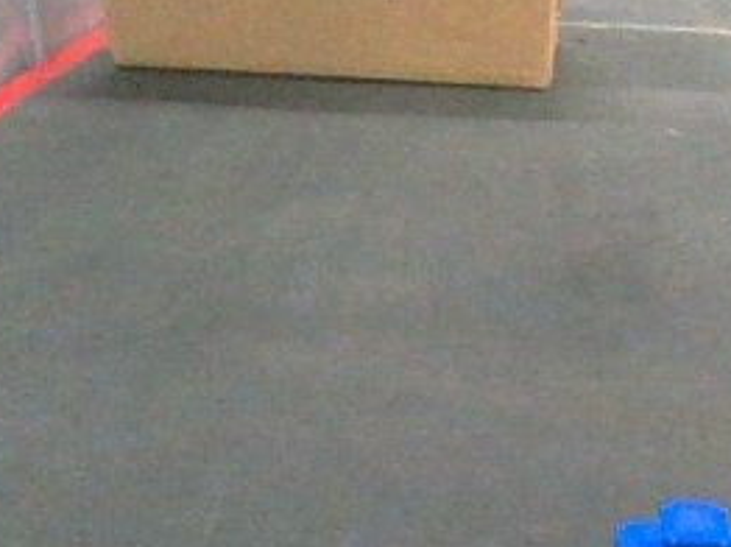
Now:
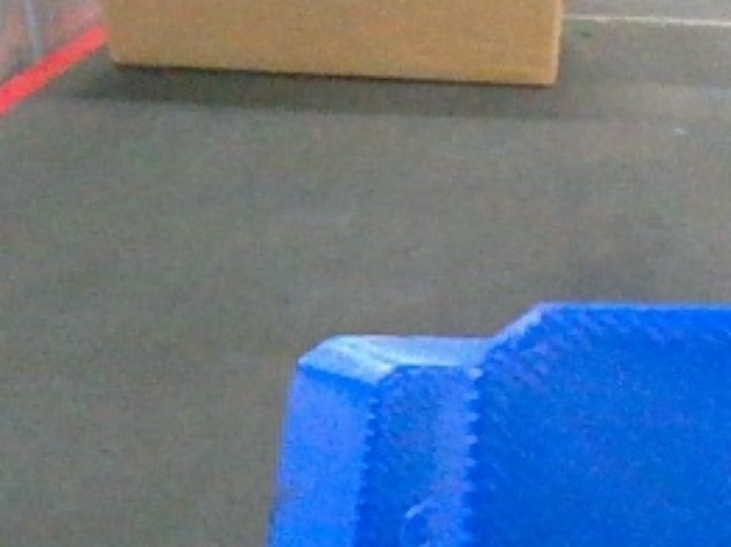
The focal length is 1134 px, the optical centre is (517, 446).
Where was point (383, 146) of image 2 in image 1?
[380, 144]
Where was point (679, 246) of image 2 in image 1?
[670, 240]
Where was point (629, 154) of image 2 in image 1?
[622, 154]
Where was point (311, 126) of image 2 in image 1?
[309, 125]
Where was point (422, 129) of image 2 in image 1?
[419, 129]
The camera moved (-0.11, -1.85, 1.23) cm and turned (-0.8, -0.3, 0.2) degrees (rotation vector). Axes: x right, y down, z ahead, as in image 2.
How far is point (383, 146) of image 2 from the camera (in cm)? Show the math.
In image 1: (380, 144)
Lens distortion: small
With the camera's turn undone = (380, 144) rotated by (0.8, 0.3, -0.2) degrees = (384, 128)
Shift in y = 128 - 146 = -18 px
Pixels from centre = 128 - 446 = -318 px
Depth = (focal length · move down - pixels from centre · move ahead) / shift = (1134 · (-1.85) - (-318) · 1.23) / (-18) = (-2097.9 - (-391.14)) / (-18) = -1706.76 / (-18) = 94.8 cm
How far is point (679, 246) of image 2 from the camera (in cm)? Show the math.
In image 1: (670, 240)
Lens distortion: small
With the camera's turn undone = (670, 240) rotated by (0.8, 0.3, -0.2) degrees = (676, 223)
Shift in y = 223 - 246 = -23 px
Pixels from centre = 223 - 446 = -223 px
Depth = (focal length · move down - pixels from centre · move ahead) / shift = (1134 · (-1.85) - (-223) · 1.23) / (-23) = (-2097.9 - (-274.29)) / (-23) = -1823.61 / (-23) = 79.3 cm
